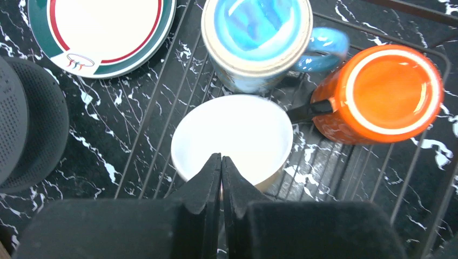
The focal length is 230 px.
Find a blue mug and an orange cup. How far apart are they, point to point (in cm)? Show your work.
Blue mug: pixel (260, 34), depth ≈ 16.8 cm
Orange cup: pixel (374, 105), depth ≈ 18.9 cm
Gap across the image ≈ 10.9 cm
Depth gap = 18.9 − 16.8 = 2.1 cm
Total distance = √(gap across the image² + depth gap²) = √(10.9² + 2.1²) = 11.1 cm
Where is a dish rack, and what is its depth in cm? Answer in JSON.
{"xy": [328, 168], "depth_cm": 29.8}
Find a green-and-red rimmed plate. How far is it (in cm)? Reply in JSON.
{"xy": [99, 36], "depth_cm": 31.4}
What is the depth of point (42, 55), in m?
0.336
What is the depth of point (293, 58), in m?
0.169
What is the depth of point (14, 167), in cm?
26.5
